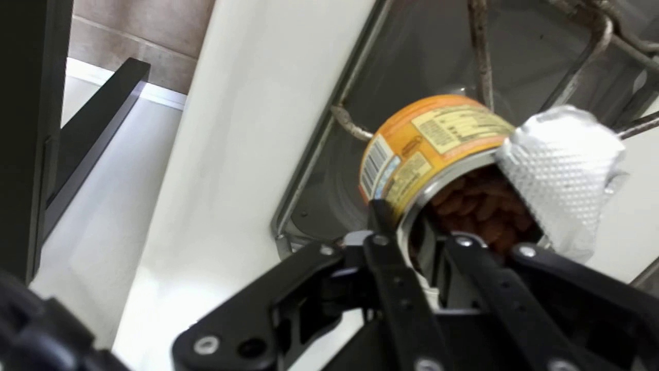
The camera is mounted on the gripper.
Which has the lower depth value, point (158, 44) or the can @ (437, 147)?
A: the can @ (437, 147)
B: point (158, 44)
A

Tell me how much more distant point (373, 171) is than point (470, 159).
A: 3.8 centimeters
B: 5.9 centimeters
C: 9.2 centimeters
D: 14.2 centimeters
A

Quick one: depth of the foil lid @ (564, 175)?
A: 13.5 centimeters
B: 6.8 centimeters
A

Please report the distance between the lens and point (125, 178).
A: 27.5 centimeters
B: 69.8 centimeters
C: 43.8 centimeters
B

